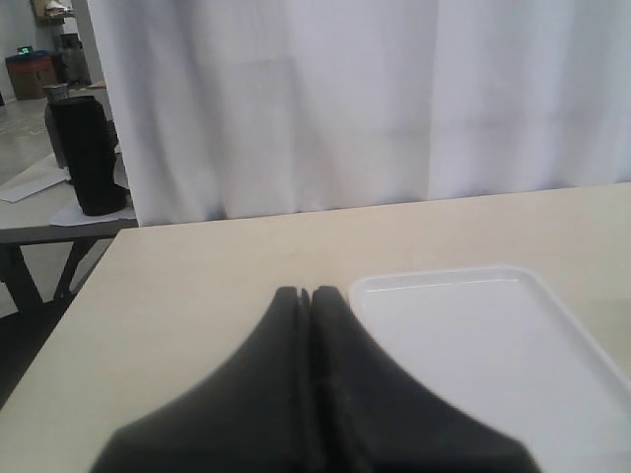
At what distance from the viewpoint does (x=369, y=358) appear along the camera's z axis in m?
0.082

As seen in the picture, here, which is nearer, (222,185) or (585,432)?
(585,432)

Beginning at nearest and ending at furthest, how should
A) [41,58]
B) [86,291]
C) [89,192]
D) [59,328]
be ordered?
[59,328], [86,291], [89,192], [41,58]

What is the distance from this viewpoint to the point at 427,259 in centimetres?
58.6

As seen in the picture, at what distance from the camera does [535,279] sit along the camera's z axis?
1.680 ft

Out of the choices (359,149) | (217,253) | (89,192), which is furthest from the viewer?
(89,192)

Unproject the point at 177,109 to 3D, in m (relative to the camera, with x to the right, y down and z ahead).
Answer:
(-0.184, -0.142, 0.661)

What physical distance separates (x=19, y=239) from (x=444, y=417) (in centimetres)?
91.5

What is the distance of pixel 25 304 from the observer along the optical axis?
925mm

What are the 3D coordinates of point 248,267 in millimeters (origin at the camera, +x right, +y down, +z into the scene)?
(-81, 66, 608)

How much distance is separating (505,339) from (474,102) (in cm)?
35.6

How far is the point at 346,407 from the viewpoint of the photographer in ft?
0.214

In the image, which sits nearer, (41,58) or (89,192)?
(89,192)

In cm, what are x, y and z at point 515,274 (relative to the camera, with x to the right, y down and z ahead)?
(21.9, 6.5, 53.0)

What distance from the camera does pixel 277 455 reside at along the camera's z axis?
5.0 centimetres

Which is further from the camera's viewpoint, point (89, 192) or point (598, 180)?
point (89, 192)

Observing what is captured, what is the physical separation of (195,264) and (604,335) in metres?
0.456

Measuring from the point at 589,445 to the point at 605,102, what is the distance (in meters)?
0.509

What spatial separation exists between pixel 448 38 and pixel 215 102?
316 mm

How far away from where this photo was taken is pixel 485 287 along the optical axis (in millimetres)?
522

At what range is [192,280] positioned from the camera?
59.3cm

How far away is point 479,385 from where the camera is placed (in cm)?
39.8

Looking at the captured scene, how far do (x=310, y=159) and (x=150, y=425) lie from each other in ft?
2.157
